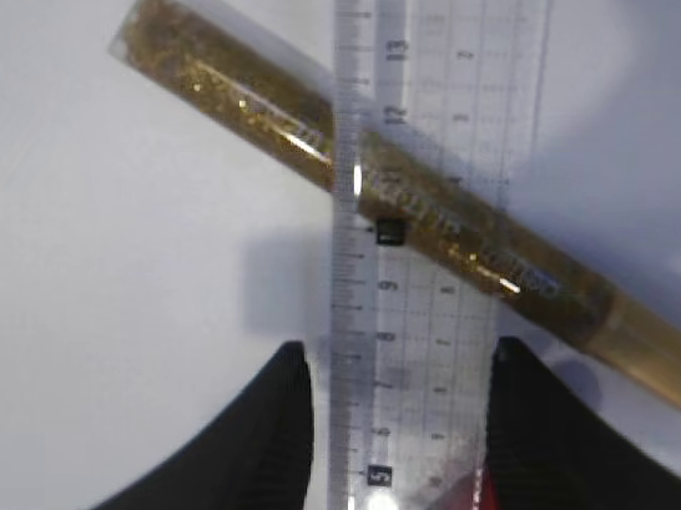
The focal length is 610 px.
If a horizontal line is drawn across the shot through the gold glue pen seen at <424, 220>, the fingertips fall below it.
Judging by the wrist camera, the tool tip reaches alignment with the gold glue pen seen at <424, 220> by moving up.
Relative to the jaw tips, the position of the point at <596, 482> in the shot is lower.
